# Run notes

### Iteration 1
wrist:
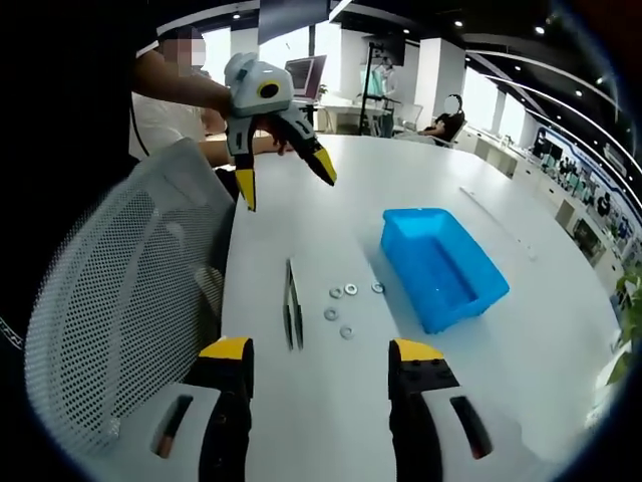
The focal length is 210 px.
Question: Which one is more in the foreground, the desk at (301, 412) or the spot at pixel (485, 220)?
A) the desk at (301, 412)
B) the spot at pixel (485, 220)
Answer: A)


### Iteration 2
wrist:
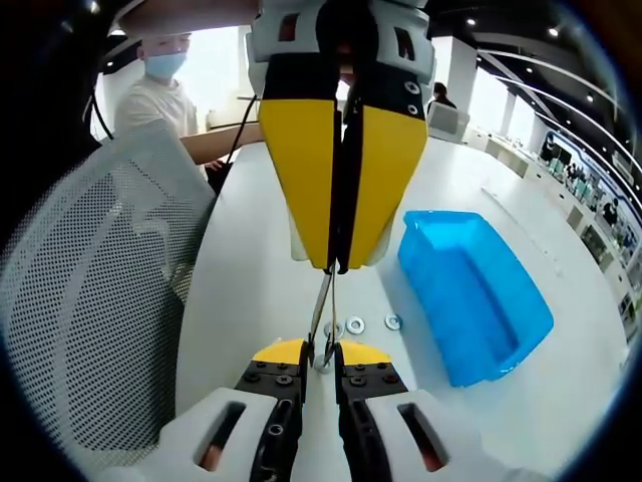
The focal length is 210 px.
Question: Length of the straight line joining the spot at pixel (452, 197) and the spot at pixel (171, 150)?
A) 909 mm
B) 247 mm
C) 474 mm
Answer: C)

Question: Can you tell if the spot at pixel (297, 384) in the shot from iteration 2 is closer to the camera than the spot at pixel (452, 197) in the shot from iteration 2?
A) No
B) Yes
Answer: B)

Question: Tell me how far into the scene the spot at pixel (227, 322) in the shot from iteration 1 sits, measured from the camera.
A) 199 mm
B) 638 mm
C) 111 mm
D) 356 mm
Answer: A)

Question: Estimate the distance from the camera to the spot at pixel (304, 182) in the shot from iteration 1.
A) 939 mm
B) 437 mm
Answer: B)

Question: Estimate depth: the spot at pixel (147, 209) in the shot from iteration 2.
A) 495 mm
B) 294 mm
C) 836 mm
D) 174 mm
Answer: D)

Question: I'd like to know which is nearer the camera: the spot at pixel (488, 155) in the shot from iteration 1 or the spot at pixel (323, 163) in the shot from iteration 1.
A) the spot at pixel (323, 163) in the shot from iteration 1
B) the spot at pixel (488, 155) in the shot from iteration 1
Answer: A)

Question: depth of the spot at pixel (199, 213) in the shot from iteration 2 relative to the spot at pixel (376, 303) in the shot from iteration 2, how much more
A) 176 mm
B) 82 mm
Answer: B)

